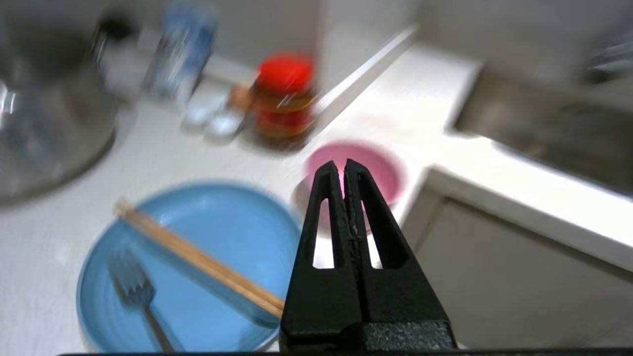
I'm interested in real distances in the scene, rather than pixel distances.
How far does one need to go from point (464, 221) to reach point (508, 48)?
656 millimetres

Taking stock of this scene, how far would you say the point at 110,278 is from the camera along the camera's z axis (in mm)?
295

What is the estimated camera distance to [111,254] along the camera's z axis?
12.17 inches

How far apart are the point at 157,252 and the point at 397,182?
0.270 meters

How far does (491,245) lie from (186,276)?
18.81 inches

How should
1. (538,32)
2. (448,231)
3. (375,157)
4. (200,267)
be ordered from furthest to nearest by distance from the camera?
(538,32), (448,231), (375,157), (200,267)

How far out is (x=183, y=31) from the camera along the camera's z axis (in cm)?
52.9

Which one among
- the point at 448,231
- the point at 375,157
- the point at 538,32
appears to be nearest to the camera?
the point at 375,157

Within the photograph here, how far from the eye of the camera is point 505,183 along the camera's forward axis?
0.443m

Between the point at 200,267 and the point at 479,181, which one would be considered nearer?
the point at 200,267

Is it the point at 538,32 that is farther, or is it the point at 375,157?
the point at 538,32

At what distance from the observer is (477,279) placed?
0.602m

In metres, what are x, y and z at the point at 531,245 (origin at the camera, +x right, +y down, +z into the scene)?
(0.339, 0.098, 0.498)

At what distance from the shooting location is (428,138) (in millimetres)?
503

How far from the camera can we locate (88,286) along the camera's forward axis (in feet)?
0.905

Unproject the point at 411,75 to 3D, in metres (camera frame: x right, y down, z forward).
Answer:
(0.195, -0.216, 0.648)

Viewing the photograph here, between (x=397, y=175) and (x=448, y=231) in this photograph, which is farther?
(x=448, y=231)

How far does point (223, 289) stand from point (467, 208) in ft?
1.316

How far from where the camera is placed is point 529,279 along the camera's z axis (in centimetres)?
54.0

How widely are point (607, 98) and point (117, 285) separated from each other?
1.000m

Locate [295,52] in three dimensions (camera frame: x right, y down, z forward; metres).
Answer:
(-0.028, -0.188, 0.463)

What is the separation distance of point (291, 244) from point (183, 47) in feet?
1.288

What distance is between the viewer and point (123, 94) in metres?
0.523
